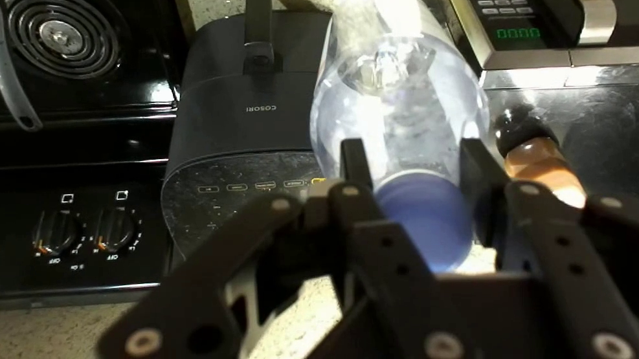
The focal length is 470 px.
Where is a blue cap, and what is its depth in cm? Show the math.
Location: (419, 199)
Edges: (400, 176), (467, 255)
Size in pixels = √((467 − 400)² + (255 − 176)²) = 104 px
Real size ≈ 3.2 cm
Depth = focal length × real size ÷ size in pixels = 470 × 3.2 ÷ 104 = 14.5 cm
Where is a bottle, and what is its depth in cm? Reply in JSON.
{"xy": [399, 94], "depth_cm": 18.4}
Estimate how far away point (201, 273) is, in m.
0.10
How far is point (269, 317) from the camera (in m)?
0.12
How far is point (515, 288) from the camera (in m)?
0.09
